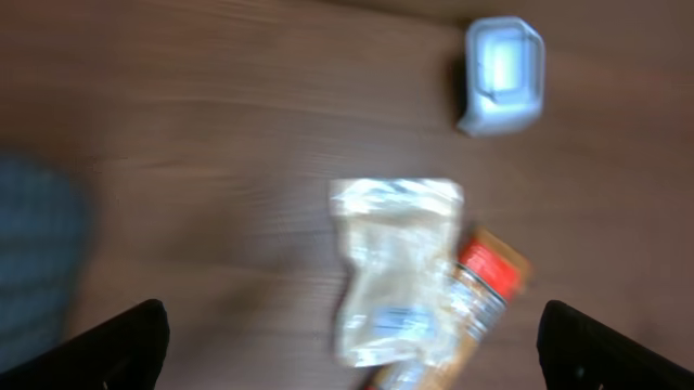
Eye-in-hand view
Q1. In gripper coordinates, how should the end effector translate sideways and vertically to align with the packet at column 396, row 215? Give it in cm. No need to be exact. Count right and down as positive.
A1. [+6, +14]

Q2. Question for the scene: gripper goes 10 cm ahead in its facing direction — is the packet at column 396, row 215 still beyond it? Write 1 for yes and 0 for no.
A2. 1

